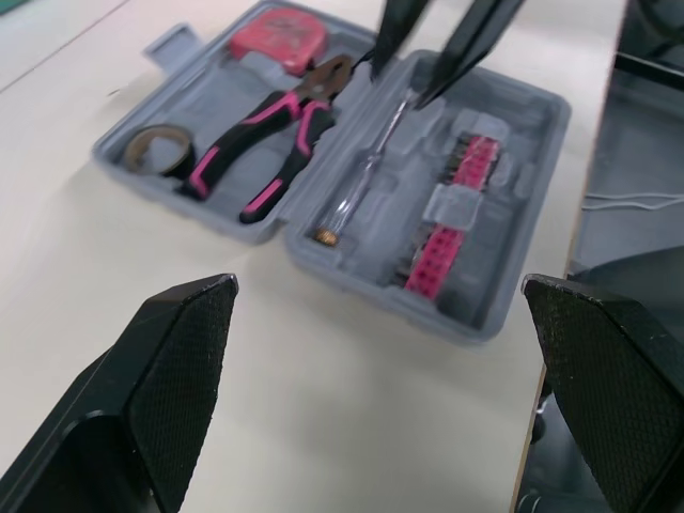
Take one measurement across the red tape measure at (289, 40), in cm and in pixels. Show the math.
Physical size ≈ 6.2 cm
Edges: (243, 27), (324, 51)
Apparent size = sqrt((324 - 243)^2 + (51 - 27)^2) = 84 px
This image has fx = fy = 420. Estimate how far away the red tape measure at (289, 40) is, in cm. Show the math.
Distance from the camera = focal length * physical size / apparent size = 420 * 6.2 / 84 = 31.0 cm
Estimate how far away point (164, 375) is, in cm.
6.4
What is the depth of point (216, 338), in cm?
8.8
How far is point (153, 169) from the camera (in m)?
0.25
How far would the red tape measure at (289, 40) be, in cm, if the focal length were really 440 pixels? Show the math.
Distance from the camera = focal length * physical size / apparent size = 440 * 6.2 / 84 = 32.5 cm
